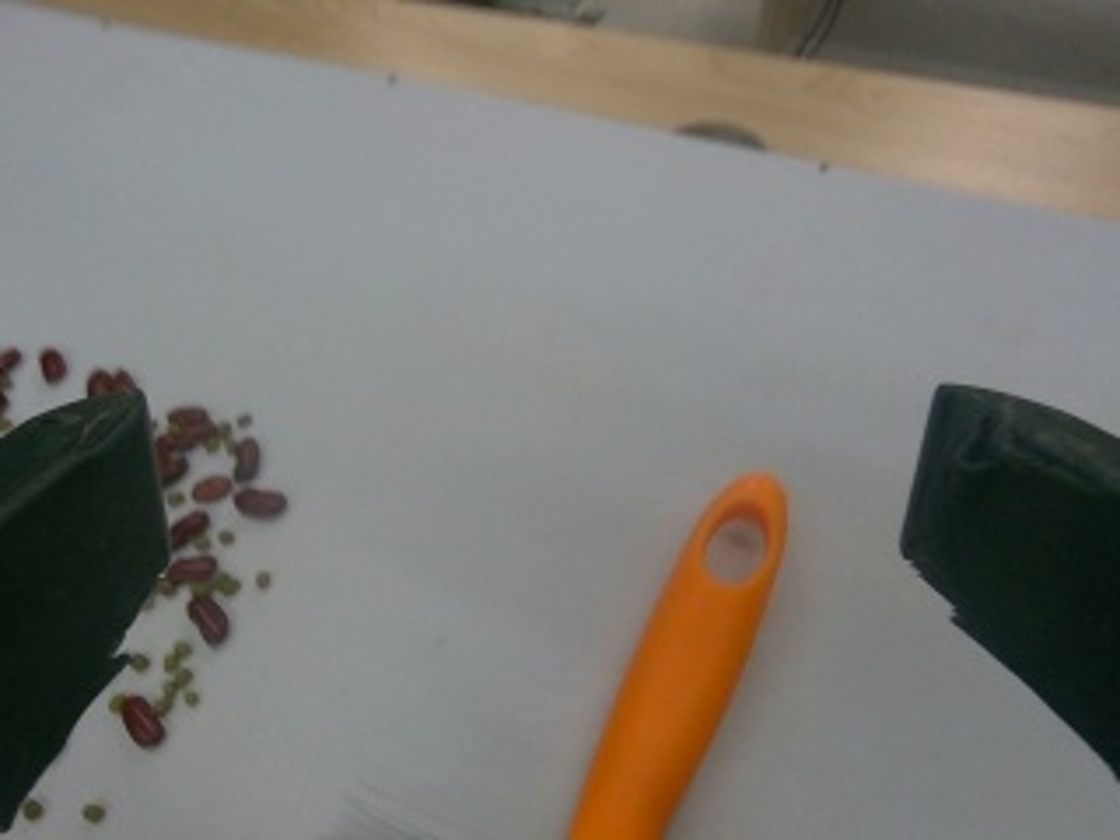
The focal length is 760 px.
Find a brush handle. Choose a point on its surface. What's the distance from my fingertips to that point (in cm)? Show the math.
Where the fingertips would meet: at (538, 464), depth ≈ 11.2 cm
Brush handle: at (691, 645), depth ≈ 18.4 cm
Forward = object depth − fingertip depth = 18.4 − 11.2 = 7.2 cm
Right of the fingertips ≈ 4.3 cm
Down from the fingertips ≈ 4.8 cm
Distance = √(forward² + right² + down²) = √(7.2² + 4.3² + 4.8²) = 9.7 cm
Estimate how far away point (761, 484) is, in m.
0.208
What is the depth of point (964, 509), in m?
0.076
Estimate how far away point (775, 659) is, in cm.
19.5
